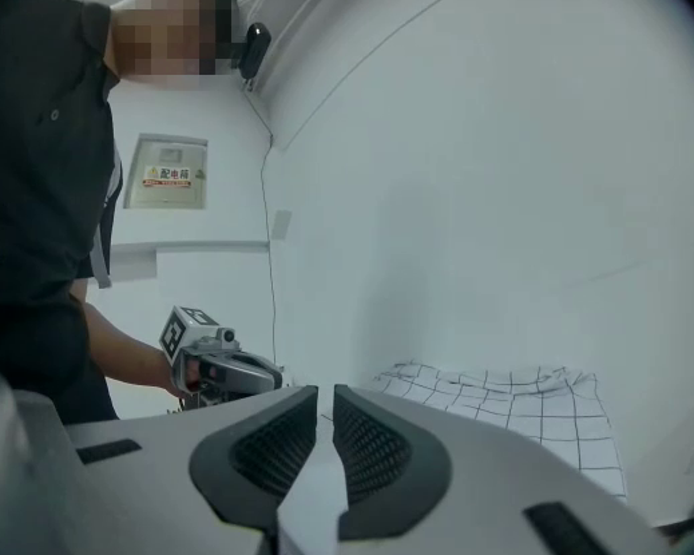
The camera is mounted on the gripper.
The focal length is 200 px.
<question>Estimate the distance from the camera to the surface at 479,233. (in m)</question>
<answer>That's 0.555 m.</answer>
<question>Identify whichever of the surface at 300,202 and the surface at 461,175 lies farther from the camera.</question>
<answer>The surface at 300,202 is further.</answer>
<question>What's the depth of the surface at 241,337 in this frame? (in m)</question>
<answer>That's 1.060 m.</answer>
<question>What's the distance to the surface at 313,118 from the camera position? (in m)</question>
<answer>The camera is 1.048 m from the surface at 313,118.</answer>
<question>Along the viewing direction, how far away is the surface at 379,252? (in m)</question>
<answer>The surface at 379,252 sits about 0.796 m away.</answer>
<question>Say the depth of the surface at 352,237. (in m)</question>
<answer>0.883 m or so.</answer>
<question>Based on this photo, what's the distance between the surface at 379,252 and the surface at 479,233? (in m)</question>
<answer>Roughly 0.363 m.</answer>
